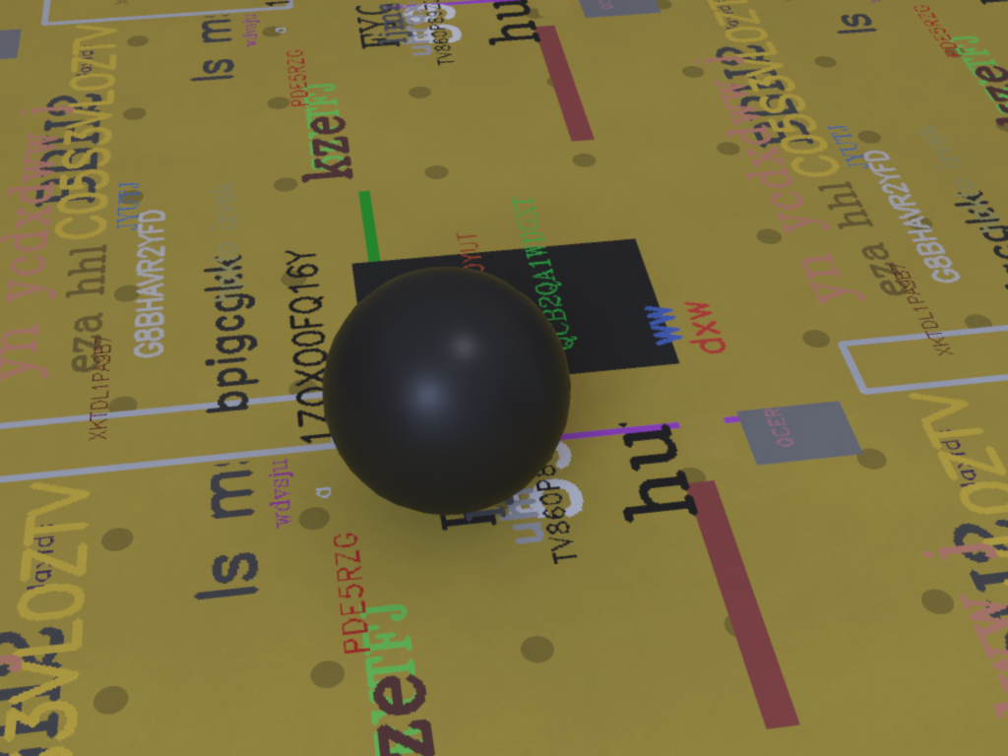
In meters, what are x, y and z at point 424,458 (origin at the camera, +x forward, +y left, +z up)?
(0.250, 0.013, -0.013)

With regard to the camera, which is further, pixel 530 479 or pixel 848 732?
pixel 530 479

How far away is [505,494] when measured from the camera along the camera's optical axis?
261 mm

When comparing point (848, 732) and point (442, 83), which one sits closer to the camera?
point (848, 732)

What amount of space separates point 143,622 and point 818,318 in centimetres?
14.7

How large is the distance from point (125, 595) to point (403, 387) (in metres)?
0.061

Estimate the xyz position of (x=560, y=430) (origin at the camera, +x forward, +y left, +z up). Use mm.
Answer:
(263, -10, -9)

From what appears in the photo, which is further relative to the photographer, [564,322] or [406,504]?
[564,322]

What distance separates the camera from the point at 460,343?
0.248 metres

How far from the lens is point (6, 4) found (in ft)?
1.343

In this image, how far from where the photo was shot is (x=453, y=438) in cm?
24.8

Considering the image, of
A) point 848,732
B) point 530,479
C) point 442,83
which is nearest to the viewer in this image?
point 848,732

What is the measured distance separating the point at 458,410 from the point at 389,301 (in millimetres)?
23

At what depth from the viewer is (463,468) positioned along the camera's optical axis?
251mm

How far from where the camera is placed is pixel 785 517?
0.905 feet

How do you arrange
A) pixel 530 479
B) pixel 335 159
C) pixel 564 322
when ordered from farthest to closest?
pixel 335 159 → pixel 564 322 → pixel 530 479

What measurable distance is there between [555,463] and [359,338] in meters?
0.051

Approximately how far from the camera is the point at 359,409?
9.91 inches

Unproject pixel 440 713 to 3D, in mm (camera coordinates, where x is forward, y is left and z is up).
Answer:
(244, 10, -53)

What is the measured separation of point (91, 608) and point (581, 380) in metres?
0.102

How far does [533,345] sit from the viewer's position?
0.254 metres

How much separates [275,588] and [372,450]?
0.031 metres

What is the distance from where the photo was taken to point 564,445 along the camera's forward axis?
0.289 m
